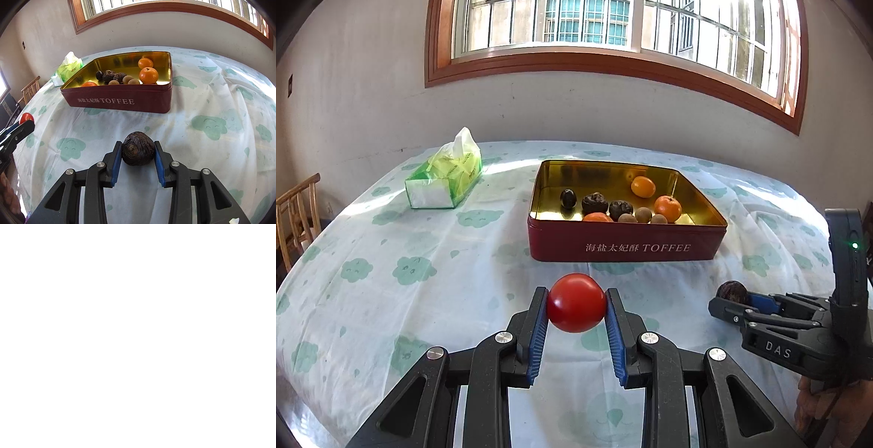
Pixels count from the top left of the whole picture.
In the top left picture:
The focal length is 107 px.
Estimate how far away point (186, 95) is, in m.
0.180
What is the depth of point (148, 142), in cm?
10.8
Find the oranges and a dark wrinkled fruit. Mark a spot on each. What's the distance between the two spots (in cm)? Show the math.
Oranges: pixel (148, 75), depth ≈ 19.9 cm
Dark wrinkled fruit: pixel (138, 148), depth ≈ 10.4 cm
Offset in the image plane ≈ 11.7 cm
Depth offset = 19.9 - 10.4 = 9.5 cm
Straight-line distance = √(offset in the image plane² + depth offset²) = √(11.7² + 9.5²) = 15.1 cm
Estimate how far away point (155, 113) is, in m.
0.166
